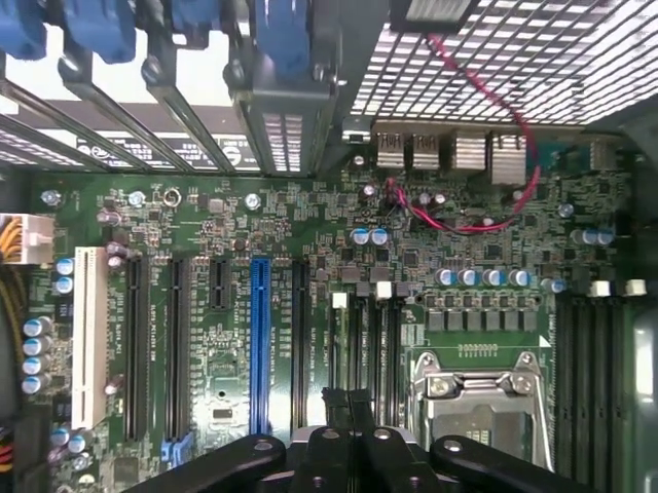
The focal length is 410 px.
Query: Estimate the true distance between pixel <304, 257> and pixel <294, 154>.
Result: 2.5 inches
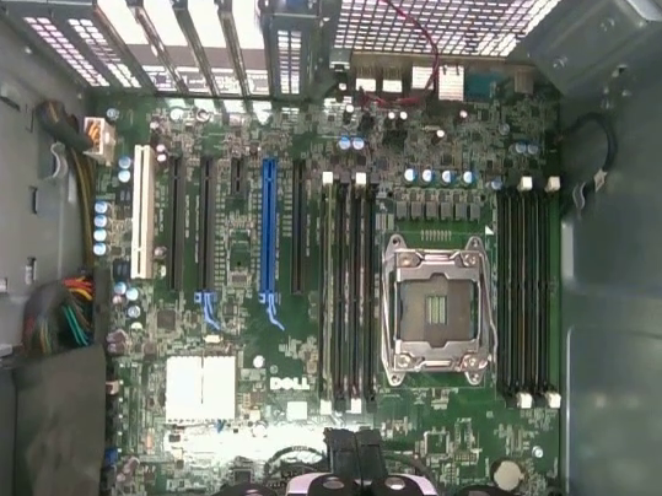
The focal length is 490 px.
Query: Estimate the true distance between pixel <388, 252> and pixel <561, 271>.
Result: 5.0 inches
